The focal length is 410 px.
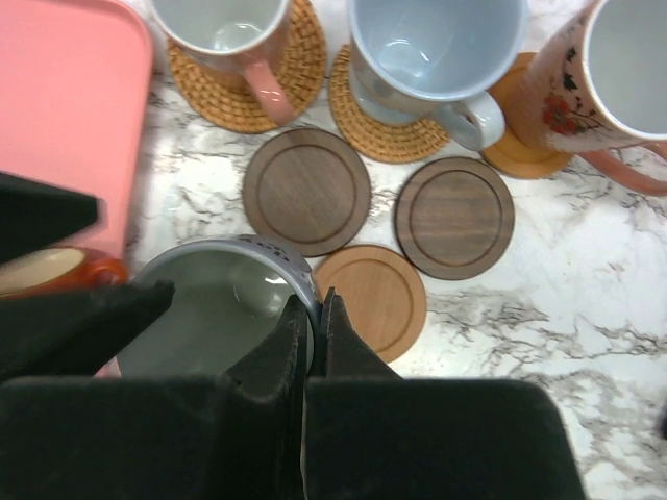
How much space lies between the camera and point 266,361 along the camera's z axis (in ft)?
0.288

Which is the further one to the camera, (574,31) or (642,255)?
(642,255)

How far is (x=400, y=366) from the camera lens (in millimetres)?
307

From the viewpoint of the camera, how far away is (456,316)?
1.010ft

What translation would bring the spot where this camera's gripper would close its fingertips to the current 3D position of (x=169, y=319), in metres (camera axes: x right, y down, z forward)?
(-0.058, 0.006, 0.007)

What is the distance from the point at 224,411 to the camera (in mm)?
38

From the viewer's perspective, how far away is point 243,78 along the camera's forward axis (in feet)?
0.730

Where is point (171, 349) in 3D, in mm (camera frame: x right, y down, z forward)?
(-63, 37, 155)

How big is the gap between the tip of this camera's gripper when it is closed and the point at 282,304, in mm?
60

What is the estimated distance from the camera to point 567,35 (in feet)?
0.668

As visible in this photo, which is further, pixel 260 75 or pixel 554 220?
pixel 554 220

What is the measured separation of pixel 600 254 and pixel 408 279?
155 mm

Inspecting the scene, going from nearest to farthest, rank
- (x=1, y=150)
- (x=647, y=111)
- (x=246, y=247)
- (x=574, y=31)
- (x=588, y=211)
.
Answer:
(x=246, y=247) < (x=574, y=31) < (x=647, y=111) < (x=1, y=150) < (x=588, y=211)

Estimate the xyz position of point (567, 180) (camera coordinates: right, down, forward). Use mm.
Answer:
(175, -54, 307)

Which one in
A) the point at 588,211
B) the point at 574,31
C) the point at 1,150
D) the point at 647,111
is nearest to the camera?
the point at 574,31

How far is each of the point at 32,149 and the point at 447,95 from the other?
27.0cm

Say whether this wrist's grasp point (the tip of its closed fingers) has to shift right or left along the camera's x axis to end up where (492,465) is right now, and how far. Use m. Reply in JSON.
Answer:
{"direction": "right", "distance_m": 0.017}

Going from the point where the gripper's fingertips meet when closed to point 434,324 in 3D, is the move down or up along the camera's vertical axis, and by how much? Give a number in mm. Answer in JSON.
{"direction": "down", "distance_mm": 35}

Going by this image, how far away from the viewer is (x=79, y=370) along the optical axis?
10.1 cm

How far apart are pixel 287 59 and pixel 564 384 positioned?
1.053 feet

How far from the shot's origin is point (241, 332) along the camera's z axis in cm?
19.3

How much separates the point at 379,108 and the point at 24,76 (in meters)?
0.238

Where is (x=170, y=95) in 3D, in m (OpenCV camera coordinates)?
(-0.114, -0.108, 0.280)

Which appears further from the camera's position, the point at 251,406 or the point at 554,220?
the point at 554,220

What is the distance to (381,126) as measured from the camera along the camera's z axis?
0.944ft

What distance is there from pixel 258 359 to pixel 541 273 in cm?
28.1

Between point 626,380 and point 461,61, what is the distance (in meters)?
0.281
